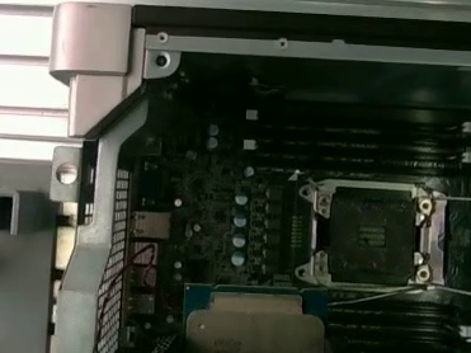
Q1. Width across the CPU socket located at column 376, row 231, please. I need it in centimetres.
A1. 9 centimetres.

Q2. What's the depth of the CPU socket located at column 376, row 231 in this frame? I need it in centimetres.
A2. 35 centimetres.

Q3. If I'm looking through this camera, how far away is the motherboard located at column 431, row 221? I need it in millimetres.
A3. 342 millimetres.

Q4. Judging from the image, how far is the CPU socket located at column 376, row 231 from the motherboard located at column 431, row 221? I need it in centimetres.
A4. 4 centimetres.

